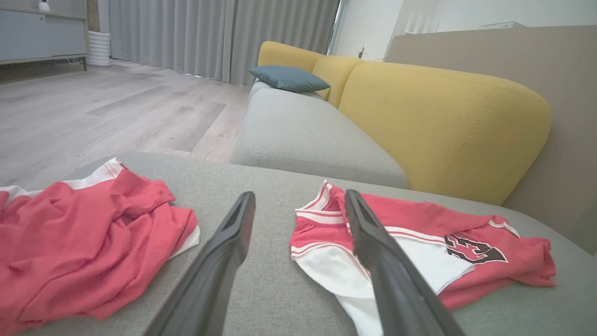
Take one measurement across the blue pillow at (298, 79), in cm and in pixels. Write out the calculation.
Real size ≈ 66.1 cm
Endpoints: (248, 70), (330, 86)
Size in pixels = √((330 − 248)² + (86 − 70)²) = 84 px
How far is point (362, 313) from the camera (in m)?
0.200
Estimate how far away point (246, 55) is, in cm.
329.8
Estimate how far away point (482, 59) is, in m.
0.933
